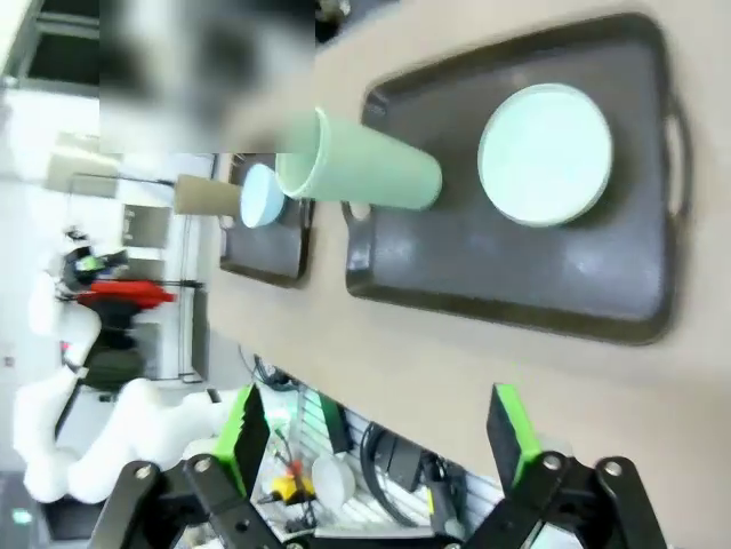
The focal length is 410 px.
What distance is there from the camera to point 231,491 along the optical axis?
8.4cm

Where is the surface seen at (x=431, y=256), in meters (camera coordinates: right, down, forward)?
(0.065, -0.029, 0.449)

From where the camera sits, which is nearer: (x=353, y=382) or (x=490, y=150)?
(x=490, y=150)

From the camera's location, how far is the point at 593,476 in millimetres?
86

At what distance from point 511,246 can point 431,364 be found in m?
0.159

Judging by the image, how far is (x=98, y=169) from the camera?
3358 mm

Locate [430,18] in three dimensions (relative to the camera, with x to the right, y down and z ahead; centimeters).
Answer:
(7.8, -35.0, 47.1)

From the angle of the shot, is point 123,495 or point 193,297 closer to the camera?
point 123,495

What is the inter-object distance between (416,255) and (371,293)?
0.076 m

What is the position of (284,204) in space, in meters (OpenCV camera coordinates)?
(-0.156, -0.142, 0.729)

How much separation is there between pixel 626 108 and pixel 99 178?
14.176 feet

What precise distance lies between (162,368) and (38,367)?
142.9cm

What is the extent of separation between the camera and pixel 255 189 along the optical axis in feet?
2.324

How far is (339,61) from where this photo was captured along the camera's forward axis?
629mm

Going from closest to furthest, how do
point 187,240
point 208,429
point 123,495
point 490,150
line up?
point 123,495 → point 490,150 → point 208,429 → point 187,240

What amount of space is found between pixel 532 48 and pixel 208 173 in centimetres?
422.7

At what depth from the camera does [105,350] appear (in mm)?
3584

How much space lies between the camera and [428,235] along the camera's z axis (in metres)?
0.455

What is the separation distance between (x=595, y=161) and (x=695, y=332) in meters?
0.148

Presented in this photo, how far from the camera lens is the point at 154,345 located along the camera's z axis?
3.945 metres

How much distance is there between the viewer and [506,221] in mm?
376

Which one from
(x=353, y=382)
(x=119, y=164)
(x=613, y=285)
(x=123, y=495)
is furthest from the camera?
(x=119, y=164)
